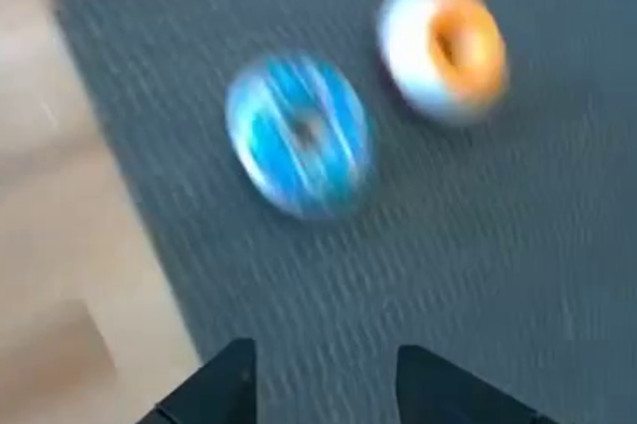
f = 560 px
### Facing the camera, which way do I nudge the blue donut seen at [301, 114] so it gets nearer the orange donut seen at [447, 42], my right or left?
left

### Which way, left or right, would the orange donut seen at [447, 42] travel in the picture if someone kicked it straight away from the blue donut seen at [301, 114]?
right

